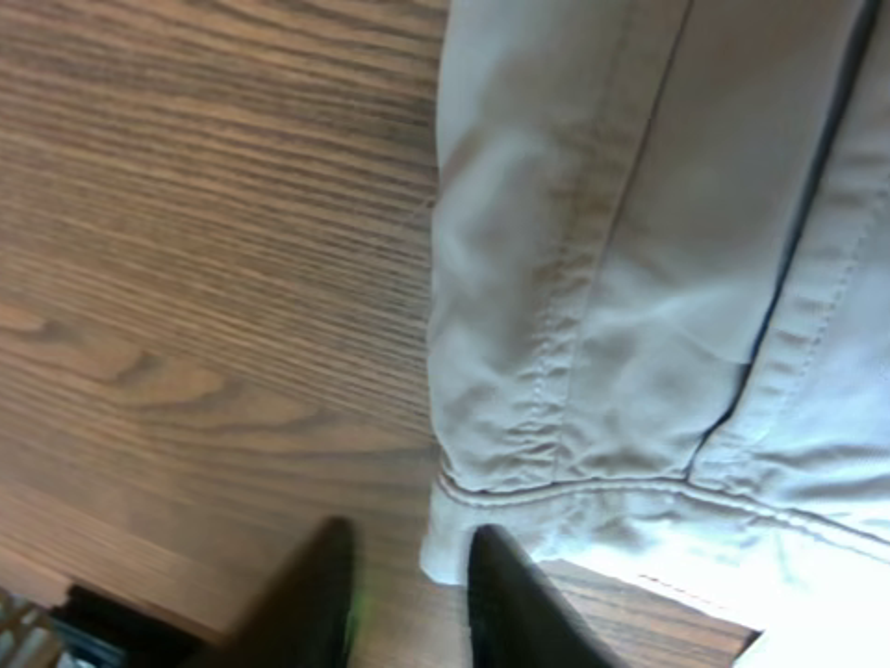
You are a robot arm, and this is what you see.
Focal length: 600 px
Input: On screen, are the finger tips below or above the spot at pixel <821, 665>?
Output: In the picture, the finger tips are above the spot at pixel <821, 665>.
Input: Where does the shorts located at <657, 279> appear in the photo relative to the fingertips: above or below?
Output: The shorts located at <657, 279> appears above the fingertips in the photo.
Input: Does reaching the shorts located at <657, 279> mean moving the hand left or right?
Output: To line up with the shorts located at <657, 279>, the gripper must shift right.
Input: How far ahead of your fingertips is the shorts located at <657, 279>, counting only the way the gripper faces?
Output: The gripper's remaining advance to be level with the shorts located at <657, 279> is 26 mm.
